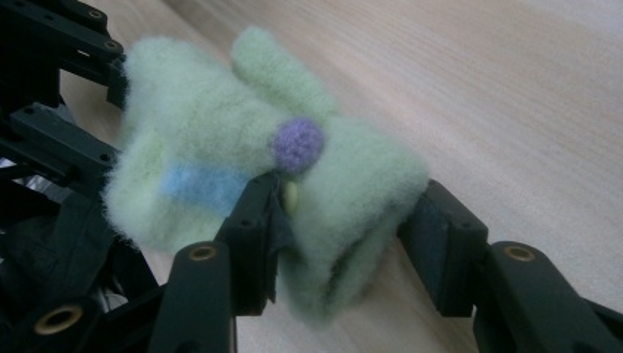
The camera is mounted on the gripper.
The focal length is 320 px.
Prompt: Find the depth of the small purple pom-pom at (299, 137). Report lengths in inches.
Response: Around 3.6 inches.

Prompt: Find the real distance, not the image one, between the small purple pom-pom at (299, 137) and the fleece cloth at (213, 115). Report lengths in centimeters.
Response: Around 3.6 centimeters.

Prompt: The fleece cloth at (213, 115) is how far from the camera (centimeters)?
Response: Around 10.9 centimeters.

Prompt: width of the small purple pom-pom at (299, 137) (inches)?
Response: Around 0.6 inches.

